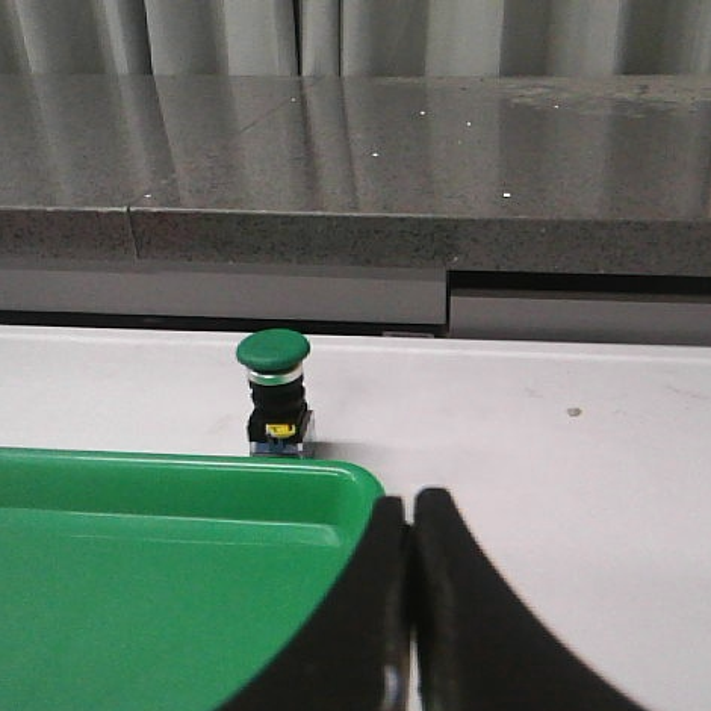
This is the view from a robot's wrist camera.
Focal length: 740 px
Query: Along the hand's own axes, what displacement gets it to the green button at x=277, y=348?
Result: Left: 2.8 in, down: 2.6 in and forward: 10.4 in.
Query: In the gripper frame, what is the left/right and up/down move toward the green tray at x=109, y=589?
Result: Left: 5.5 in and down: 6.0 in.
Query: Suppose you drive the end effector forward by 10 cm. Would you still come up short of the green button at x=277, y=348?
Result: Yes.
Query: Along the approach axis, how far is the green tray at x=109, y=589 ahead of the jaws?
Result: 7.2 in.
